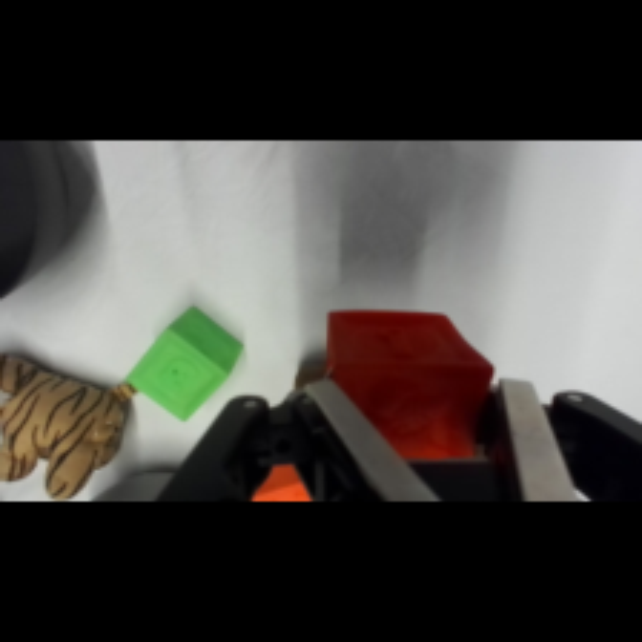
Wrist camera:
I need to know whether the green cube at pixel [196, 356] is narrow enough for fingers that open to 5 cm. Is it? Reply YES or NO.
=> NO.
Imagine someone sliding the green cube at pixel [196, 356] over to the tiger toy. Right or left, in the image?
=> Left.
